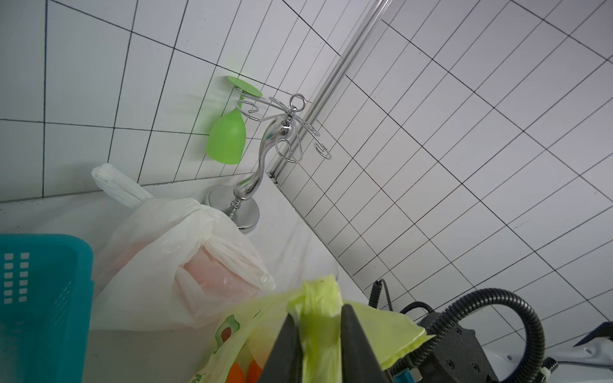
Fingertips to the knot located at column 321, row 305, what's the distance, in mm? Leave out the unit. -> 15
